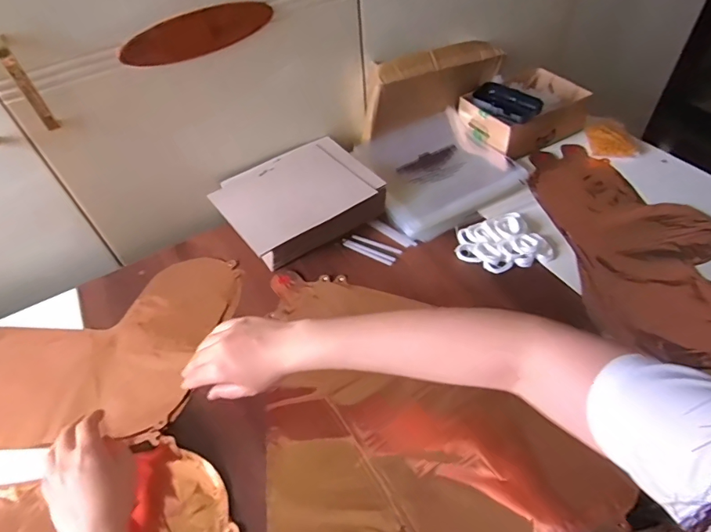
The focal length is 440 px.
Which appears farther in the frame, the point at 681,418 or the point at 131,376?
the point at 131,376

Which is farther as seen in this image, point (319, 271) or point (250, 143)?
point (250, 143)

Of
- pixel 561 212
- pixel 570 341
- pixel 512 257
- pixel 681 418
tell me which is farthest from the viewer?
pixel 561 212

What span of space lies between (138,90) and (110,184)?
5.67 inches

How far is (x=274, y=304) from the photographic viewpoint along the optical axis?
1.874ft

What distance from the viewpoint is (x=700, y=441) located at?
10.18 inches

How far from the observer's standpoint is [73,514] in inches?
14.53

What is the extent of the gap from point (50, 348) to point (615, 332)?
69.5cm

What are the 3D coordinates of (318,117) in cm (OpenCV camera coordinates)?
(-6.8, -27.1, 79.9)

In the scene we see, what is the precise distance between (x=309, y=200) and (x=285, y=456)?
13.93 inches

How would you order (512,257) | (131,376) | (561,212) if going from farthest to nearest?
(561,212), (512,257), (131,376)

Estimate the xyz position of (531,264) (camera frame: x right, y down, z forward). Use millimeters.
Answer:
(238, -2, 591)

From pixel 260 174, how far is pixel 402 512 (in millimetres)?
495

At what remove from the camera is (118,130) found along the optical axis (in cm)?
59.7

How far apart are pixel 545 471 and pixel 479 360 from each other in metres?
0.190

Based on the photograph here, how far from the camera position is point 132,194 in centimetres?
62.4

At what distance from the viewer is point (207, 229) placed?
697 mm

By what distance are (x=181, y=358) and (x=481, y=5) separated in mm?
981

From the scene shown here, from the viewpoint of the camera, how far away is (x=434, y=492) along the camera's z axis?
1.376 feet

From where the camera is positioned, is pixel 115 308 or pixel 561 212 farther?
pixel 561 212

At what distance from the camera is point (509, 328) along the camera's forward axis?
35.6 centimetres

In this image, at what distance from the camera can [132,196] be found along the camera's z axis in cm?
62.5

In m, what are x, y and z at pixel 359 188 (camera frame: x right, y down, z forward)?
(0.006, -0.113, 0.638)
